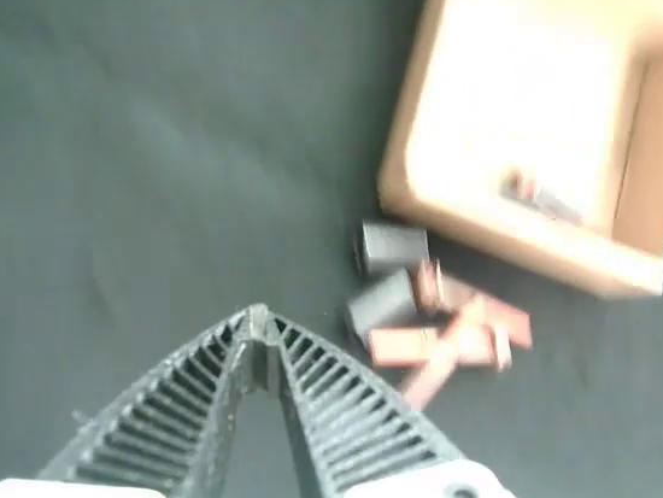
Range to the sleeves at column 382, row 275? In centimetres, please. No need to be exact. Answer in JSON. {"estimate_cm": 26}
Distance of the spot at pixel column 550, row 447 relative to the spot at pixel column 229, row 40? In centimetres, please. No need to be exact. Answer in JSON. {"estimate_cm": 26}
In this picture, how far from the camera is the spot at pixel column 627, row 293? In centimetres, please. No need to be exact. Answer in JSON. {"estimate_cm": 29}
i need the depth for the spot at pixel column 82, row 215
In centimetres, please. No need to be exact. Answer in JSON. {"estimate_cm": 23}
Determine whether the spot at pixel column 469, row 34 is positioned at a distance of less than 10 centimetres from the camera. Answer in JSON. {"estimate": false}
Tell me the distance from the camera to the spot at pixel column 357, row 206. In centimetres, please. No need to be exact. Answer in JSON. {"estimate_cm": 27}
